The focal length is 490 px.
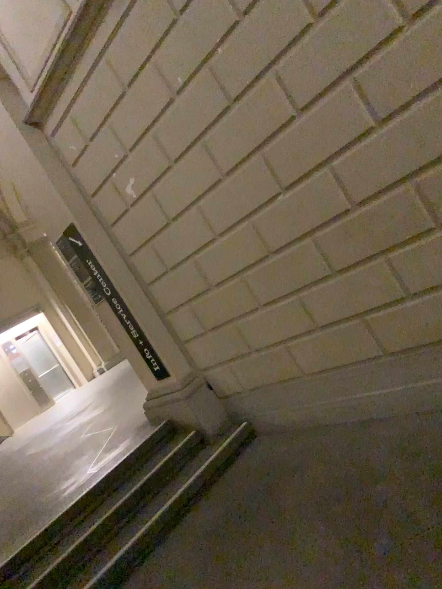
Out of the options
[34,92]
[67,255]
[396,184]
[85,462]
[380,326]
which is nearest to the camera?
[396,184]

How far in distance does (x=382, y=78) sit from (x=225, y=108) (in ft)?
2.99

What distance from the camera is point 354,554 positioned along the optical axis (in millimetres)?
2021

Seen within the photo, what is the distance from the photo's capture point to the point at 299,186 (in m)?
2.69

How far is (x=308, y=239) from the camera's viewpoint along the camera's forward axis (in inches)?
111

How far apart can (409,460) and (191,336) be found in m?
1.94

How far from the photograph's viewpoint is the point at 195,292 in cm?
363

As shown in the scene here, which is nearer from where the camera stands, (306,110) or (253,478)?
(306,110)

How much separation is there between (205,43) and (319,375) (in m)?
2.11

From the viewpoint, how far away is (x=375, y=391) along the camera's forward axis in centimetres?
297

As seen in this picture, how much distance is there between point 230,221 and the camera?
3.12m

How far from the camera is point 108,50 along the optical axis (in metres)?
3.15

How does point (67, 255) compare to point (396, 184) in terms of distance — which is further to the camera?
point (67, 255)

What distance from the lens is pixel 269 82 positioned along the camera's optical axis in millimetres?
2525

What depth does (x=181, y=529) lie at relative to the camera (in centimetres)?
309

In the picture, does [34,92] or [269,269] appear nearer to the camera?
[269,269]

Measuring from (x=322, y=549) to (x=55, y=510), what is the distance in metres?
2.69

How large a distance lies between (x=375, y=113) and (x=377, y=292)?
94 centimetres

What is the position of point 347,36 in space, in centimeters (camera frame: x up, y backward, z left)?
(113, -219, -57)

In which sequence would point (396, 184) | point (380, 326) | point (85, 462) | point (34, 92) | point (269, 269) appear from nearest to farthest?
point (396, 184) → point (380, 326) → point (269, 269) → point (34, 92) → point (85, 462)

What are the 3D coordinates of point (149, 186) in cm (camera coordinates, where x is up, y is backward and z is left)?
(72, -346, 49)

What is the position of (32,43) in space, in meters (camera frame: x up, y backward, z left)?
(1.80, -3.60, 1.38)

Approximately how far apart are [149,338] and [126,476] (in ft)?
3.55
